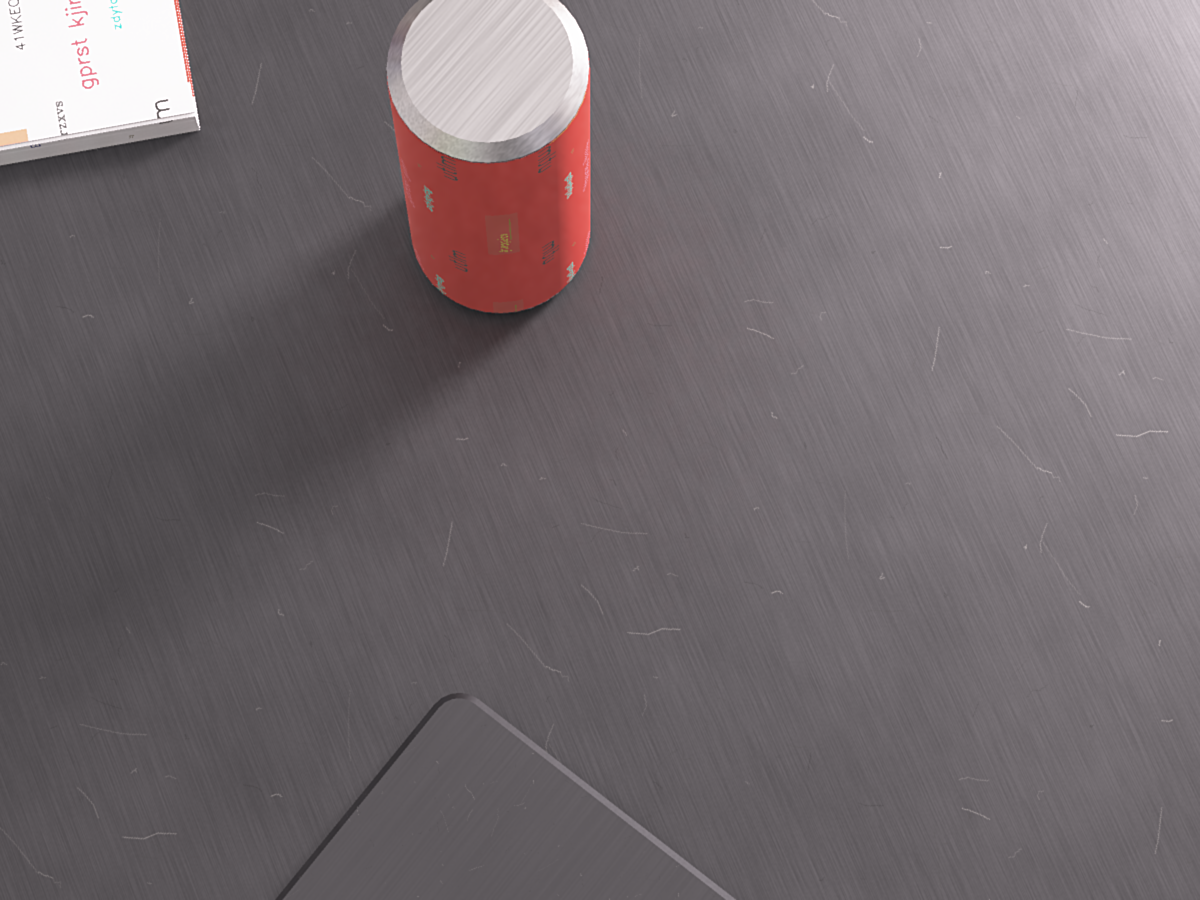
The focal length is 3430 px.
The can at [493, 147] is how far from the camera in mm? 890 mm or so.
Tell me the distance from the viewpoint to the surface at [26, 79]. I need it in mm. I'd say 1024 mm.
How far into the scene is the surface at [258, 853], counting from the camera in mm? It's 974 mm away.
